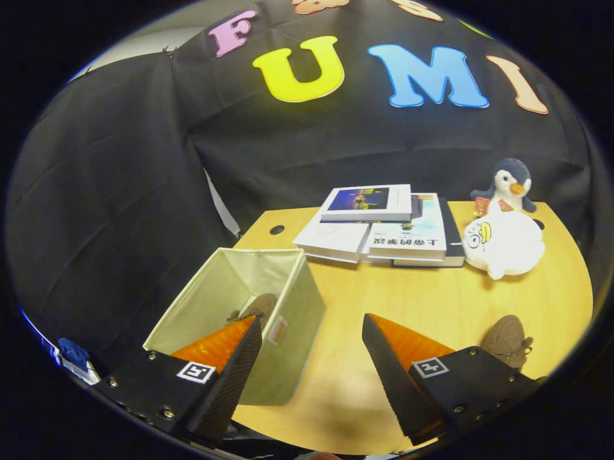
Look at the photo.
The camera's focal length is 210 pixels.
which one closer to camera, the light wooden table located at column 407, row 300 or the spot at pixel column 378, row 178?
The light wooden table located at column 407, row 300.
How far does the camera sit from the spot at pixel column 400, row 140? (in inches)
About 23.2 inches.
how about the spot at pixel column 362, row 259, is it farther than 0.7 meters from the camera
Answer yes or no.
no
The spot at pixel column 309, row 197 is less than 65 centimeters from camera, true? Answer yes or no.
no
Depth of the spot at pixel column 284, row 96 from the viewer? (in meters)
0.613 meters.
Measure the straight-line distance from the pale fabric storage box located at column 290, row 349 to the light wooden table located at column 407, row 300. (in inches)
Estimated: 9.5 inches.
